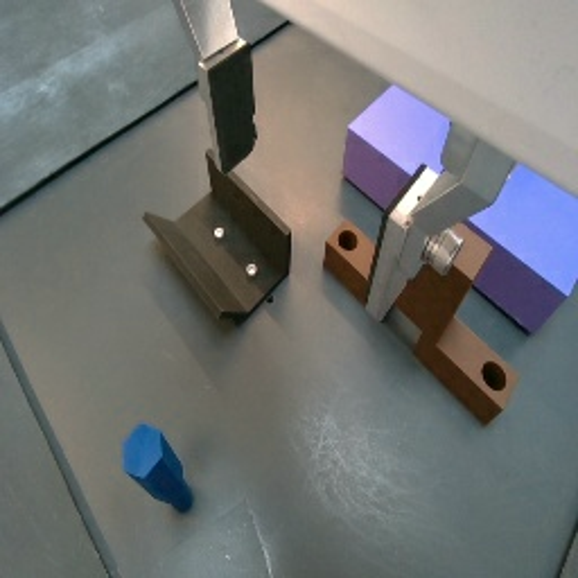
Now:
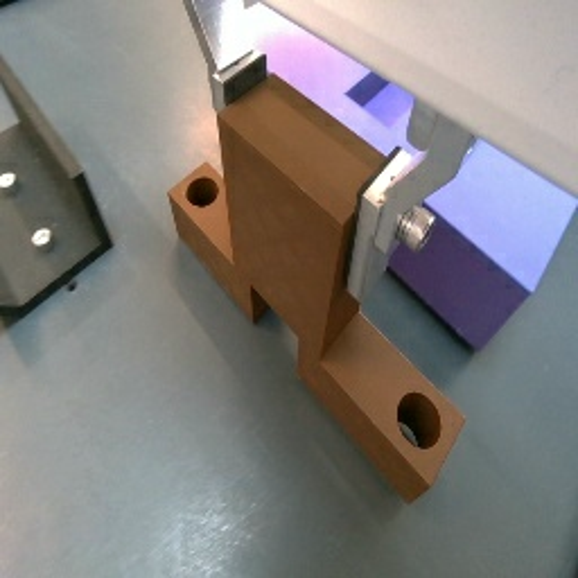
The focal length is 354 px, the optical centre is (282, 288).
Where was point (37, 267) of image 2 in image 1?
[250, 288]
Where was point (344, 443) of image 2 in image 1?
[453, 390]
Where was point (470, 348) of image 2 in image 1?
[527, 332]
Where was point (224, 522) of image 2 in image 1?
[390, 433]
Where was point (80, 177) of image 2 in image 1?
[289, 234]
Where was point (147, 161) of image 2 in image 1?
[298, 215]
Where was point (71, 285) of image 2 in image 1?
[269, 299]
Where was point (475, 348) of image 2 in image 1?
[530, 332]
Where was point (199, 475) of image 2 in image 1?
[371, 408]
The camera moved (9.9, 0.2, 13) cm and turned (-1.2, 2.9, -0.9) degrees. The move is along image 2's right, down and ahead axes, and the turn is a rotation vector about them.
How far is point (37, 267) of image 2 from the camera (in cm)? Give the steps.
Match in image 1: (250, 288)
Lens distortion: small
Corrected for the turn = (250, 288) rotated by (1.2, -2.9, 0.9) degrees = (232, 280)
Disparity in x = 232 - 37 = 195 px
Pixels from centre = 232 - 282 = -50 px
Depth = (focal length * move right - pixels from centre * move ahead) / disparity = (354 * 9.9 - (-50) * 13) / 195 = (3504.6 - (-650)) / 195 = 4154.6 / 195 = 21.3 cm
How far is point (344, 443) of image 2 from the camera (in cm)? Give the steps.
Match in image 1: (453, 390)
Lens distortion: small, but non-square pixels can throw off triangulation
Estimated depth: about 18.3 cm
